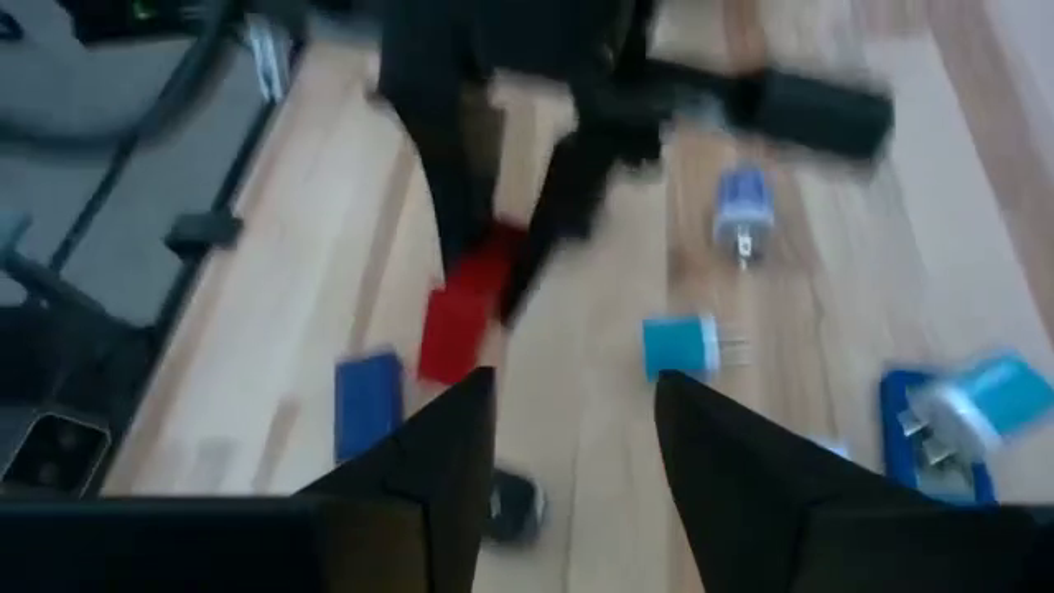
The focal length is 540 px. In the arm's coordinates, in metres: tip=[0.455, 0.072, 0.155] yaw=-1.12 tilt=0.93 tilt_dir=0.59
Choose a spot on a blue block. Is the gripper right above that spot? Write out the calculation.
Blue block: pixel (368, 384)
Where the gripper would land: (617, 524)
Gap right in the picture ≈ -0.127 m
Gap up in the picture ≈ 0.072 m
Picture right, in the arm's axes = (cos(yaw), sin(yaw)) = (cos(-1.12), sin(-1.12)) = (0.436, -0.900)
Picture up, in the arm's axes = (-sin(yaw), cos(yaw)) = (0.900, 0.436)
Move = gap right · picture right + gap up · picture up = -0.127 · (0.436, -0.900) + 0.072 · (0.900, 0.436) = (0.009, 0.146) m
New position = tip + move = (0.455, 0.072) + (0.009, 0.146) = (0.464, 0.218) m
Length of the move = √(0.009² + 0.146²) = 0.146 m
Lined up (within 0.02 m)? 0.146 ≥ 0.02, so no
